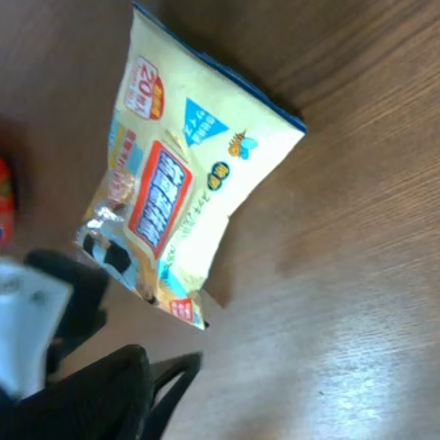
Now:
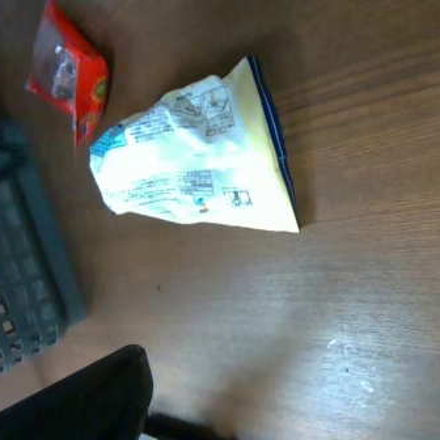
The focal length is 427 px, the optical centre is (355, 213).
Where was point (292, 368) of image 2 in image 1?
[272, 407]
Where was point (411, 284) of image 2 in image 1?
[352, 293]
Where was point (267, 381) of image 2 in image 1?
[254, 427]
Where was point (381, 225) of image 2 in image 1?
[308, 245]
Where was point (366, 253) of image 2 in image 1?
[302, 275]
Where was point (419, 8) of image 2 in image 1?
[276, 34]
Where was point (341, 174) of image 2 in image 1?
[257, 207]
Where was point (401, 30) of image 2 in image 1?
[267, 58]
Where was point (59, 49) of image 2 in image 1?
out of view
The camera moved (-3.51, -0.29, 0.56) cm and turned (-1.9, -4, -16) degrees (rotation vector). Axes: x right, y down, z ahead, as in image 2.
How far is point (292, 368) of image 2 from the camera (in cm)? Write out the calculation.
In image 1: (272, 407)
Lens distortion: small
Corrected for the turn = (272, 407) rotated by (1.9, 4, 16) degrees = (256, 362)
Shift in x = 256 - 292 = -36 px
Pixels from centre = 256 - 355 = -99 px
Depth = (focal length * move right - pixels from centre * move ahead) / shift = (427 * (-3.51) - (-99) * 0.56) / (-36) = (-1498.77 - (-55.44)) / (-36) = -1443.33 / (-36) = 40.1 cm
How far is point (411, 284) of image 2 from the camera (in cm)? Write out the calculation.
In image 1: (352, 293)
Lens distortion: small
Corrected for the turn = (352, 293) rotated by (1.9, 4, 16) degrees = (362, 279)
Shift in x = 362 - 411 = -49 px
Pixels from centre = 362 - 355 = 7 px
Depth = (focal length * move right - pixels from centre * move ahead) / shift = (427 * (-3.51) - 7 * 0.56) / (-49) = (-1498.77 - 3.92) / (-49) = -1502.69 / (-49) = 30.7 cm
